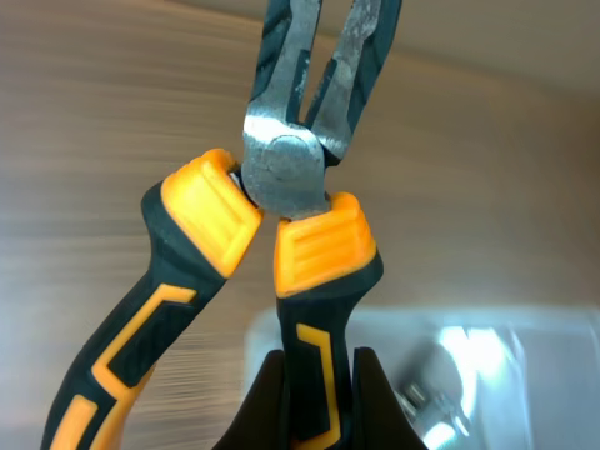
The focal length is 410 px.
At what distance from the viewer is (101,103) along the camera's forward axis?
0.362 meters

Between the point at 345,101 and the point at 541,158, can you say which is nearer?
the point at 345,101

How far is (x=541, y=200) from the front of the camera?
18.67 inches

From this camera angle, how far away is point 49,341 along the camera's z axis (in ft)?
0.993

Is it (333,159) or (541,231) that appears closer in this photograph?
(333,159)

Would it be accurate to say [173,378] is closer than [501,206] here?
Yes

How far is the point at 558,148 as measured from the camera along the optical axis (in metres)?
0.507

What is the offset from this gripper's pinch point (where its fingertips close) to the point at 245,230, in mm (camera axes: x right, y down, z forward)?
(-14, -33, -22)

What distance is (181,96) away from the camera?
384 mm

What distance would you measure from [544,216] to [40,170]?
0.519m

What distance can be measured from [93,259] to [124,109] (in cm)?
13.5

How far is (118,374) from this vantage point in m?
0.073

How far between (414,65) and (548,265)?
0.282m

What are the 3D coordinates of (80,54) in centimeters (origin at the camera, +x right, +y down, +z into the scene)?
(-19.4, -15.1, 36.9)

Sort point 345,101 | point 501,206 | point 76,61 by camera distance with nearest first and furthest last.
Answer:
point 345,101 < point 76,61 < point 501,206

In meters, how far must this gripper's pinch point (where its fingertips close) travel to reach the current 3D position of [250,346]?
0.257

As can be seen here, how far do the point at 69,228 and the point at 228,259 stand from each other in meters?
0.305

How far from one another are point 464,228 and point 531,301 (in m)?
0.111

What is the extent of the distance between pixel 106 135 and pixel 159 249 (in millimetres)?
324

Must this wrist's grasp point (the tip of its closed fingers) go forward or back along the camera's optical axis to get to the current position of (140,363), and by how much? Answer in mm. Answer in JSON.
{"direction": "back", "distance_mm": 20}

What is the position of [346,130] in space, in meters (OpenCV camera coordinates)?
(0.008, -0.017, 0.071)

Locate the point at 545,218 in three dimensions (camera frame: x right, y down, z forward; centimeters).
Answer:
(29.5, -0.8, 46.8)

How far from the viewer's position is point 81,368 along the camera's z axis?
0.073 m

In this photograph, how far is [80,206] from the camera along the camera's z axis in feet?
1.095

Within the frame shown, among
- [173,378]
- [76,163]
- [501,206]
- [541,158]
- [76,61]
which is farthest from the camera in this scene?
[541,158]

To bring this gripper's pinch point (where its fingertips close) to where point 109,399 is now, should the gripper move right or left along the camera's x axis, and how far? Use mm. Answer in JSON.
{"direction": "left", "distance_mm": 38}

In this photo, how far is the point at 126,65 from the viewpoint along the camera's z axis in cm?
37.7
